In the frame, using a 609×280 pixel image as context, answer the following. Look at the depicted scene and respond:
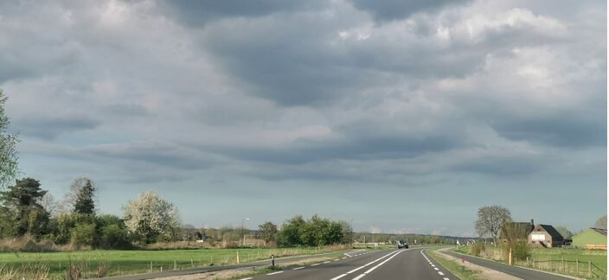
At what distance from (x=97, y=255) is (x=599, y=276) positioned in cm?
6319

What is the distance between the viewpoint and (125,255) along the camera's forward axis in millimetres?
75188

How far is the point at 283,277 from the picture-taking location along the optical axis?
27.0 m

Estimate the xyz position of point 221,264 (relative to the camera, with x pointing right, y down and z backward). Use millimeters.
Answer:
(-6565, 9934, -42156)

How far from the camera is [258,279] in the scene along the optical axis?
25.4m

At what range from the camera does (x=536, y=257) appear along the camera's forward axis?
6719 cm

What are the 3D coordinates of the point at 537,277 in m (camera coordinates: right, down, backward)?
(13.29, 7.86, -30.23)

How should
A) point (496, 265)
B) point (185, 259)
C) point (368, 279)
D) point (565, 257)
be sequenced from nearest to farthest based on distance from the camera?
1. point (368, 279)
2. point (496, 265)
3. point (185, 259)
4. point (565, 257)

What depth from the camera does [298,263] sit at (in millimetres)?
44844

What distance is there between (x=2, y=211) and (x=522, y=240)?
61.9 metres

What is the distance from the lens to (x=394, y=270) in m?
35.0

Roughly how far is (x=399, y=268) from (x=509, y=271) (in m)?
7.52

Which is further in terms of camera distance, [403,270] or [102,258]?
[102,258]

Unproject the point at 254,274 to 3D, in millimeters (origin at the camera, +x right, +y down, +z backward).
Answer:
(-2779, 7516, -29641)

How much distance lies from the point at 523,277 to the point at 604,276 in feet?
14.0

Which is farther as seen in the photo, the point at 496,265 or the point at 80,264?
the point at 496,265

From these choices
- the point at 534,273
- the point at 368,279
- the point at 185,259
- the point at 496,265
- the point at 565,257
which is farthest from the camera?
the point at 565,257

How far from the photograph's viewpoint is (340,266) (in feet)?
131

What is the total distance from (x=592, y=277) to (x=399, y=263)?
63.3 feet

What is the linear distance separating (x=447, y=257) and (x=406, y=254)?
925 centimetres

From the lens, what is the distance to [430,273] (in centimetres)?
3158

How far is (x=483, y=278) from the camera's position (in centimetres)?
2839

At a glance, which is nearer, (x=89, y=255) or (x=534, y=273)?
(x=534, y=273)
